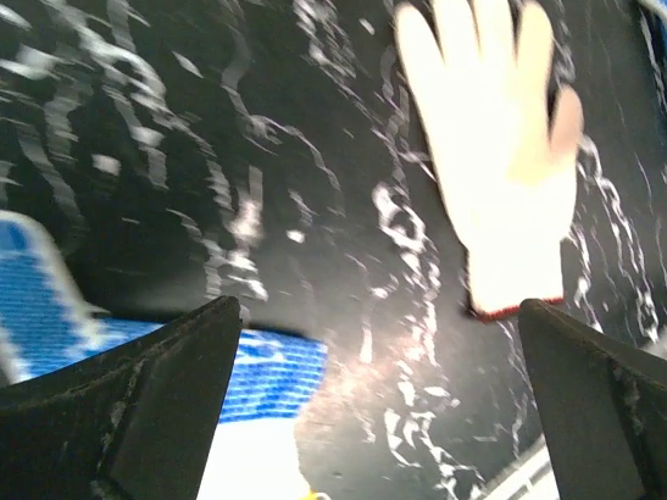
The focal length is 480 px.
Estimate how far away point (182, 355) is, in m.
0.109
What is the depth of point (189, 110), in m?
0.222
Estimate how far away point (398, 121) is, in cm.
27.6
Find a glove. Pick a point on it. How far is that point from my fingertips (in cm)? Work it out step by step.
Where the fingertips would meet: pixel (378, 308), depth ≈ 14.9 cm
Glove: pixel (505, 161), depth ≈ 30.6 cm
Ahead = object depth − fingertip depth = 30.6 − 14.9 = 15.7 cm
Right of the fingertips ≈ 8.0 cm
Down from the fingertips ≈ -7.4 cm
Total distance = √(ahead² + right² + down²) = √(15.7² + 8.0² + (-7.4)²) = 19.1 cm
